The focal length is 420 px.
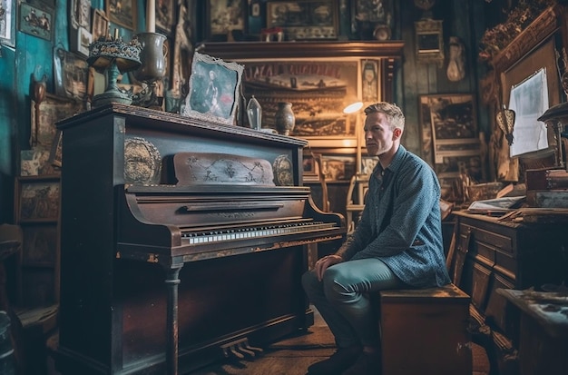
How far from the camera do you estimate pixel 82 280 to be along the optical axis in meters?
2.49

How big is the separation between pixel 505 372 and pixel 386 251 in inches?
40.2

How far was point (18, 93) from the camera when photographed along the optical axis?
129 inches

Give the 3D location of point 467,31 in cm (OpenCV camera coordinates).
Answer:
(249, -212, 575)

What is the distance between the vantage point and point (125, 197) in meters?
2.25

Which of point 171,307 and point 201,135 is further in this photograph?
point 201,135

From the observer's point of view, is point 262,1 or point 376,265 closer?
point 376,265

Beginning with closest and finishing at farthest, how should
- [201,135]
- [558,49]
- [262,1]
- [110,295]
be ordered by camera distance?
[110,295]
[201,135]
[558,49]
[262,1]

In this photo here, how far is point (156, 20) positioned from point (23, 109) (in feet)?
6.93

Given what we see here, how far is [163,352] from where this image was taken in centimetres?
260

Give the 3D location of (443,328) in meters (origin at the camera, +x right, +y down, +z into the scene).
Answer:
(0.83, 0.73, 2.20)

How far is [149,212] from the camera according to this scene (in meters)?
2.38

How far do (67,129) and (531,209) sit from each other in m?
2.94

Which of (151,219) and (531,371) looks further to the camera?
(151,219)

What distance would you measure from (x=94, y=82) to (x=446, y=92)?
438 cm

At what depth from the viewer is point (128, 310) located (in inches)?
94.4

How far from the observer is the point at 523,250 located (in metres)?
2.63

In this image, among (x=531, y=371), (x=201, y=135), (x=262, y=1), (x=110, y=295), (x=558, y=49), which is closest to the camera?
(x=531, y=371)

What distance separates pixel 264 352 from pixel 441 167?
3.71 metres

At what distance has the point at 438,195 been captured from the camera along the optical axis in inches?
103

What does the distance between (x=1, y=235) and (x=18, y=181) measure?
49cm

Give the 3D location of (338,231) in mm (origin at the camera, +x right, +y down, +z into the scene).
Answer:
(411, 326, 3172)

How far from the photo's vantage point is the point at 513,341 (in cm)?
269
